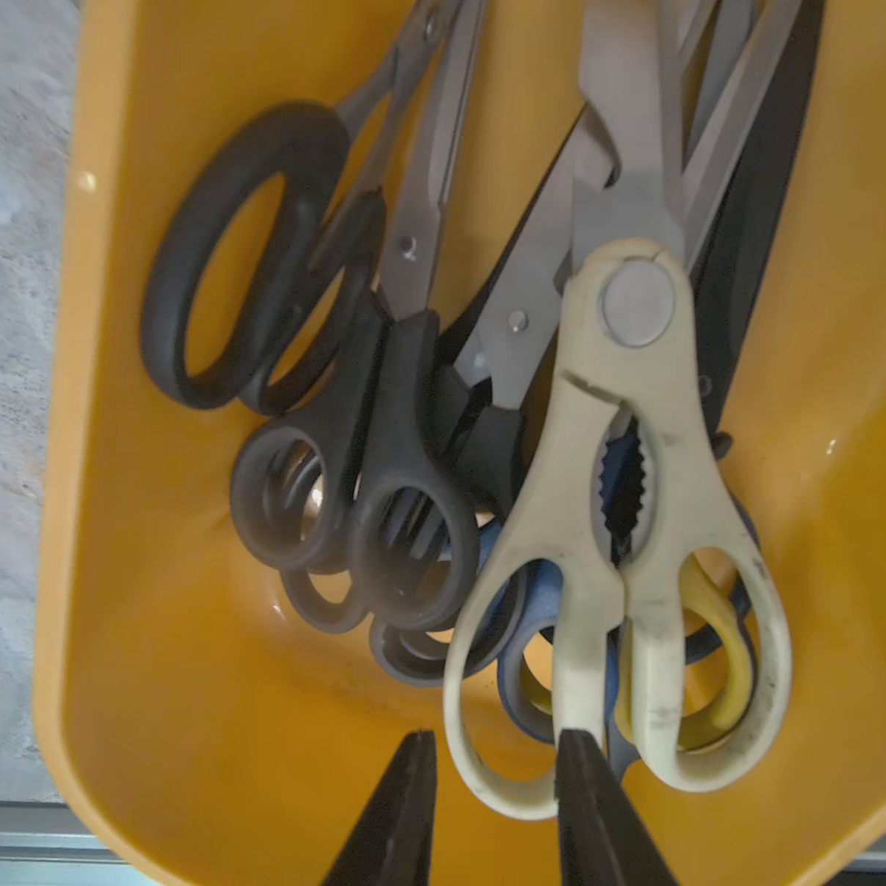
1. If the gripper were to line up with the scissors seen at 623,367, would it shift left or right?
The answer is right.
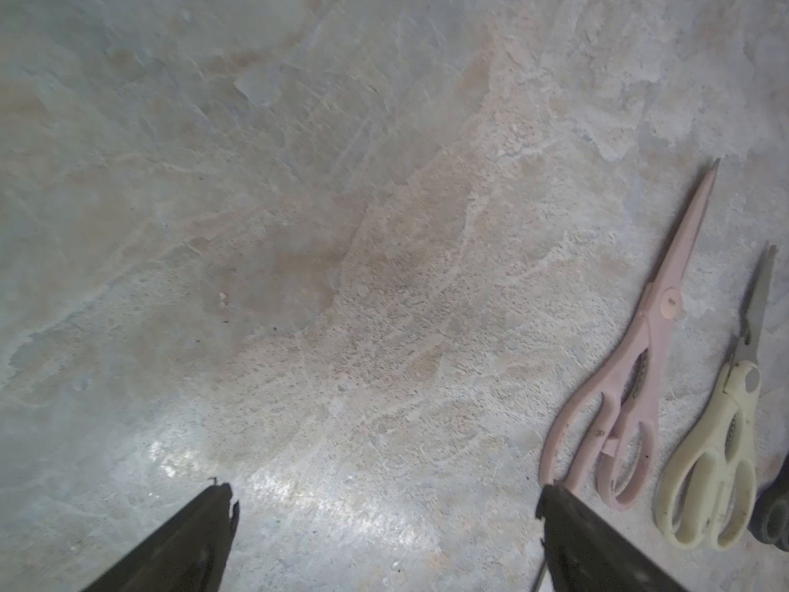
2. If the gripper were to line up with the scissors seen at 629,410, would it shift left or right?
The answer is right.
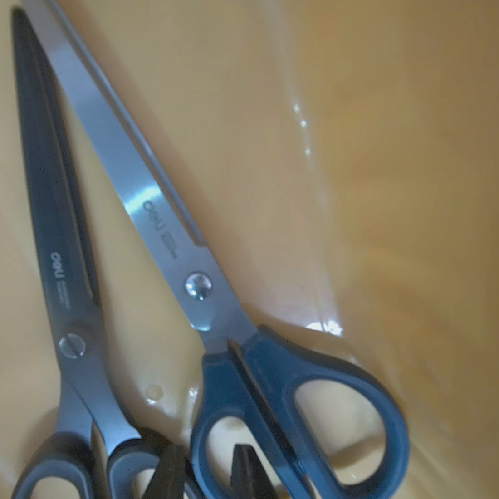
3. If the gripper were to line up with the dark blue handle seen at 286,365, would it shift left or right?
The answer is right.
